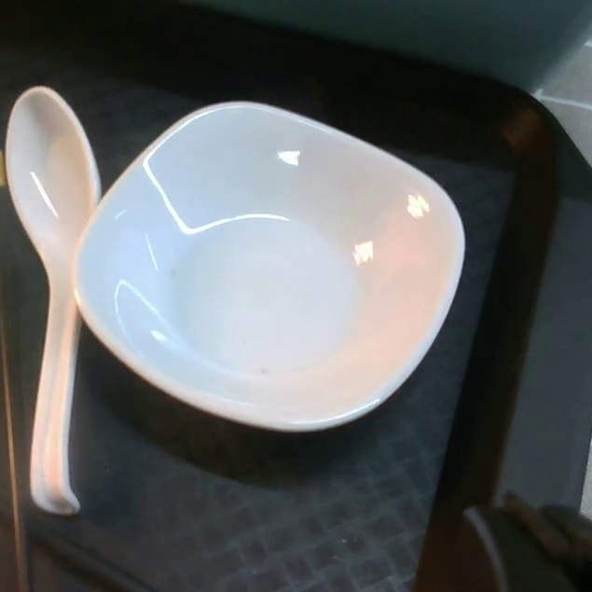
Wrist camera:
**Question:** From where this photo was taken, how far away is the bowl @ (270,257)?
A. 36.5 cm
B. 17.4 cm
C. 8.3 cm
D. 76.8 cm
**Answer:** A

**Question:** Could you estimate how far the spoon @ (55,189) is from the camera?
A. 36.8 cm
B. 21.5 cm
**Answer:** A

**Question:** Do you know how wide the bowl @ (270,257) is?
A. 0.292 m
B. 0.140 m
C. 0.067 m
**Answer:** B

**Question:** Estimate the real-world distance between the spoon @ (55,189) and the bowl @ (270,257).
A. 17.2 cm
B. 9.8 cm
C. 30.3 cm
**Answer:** B

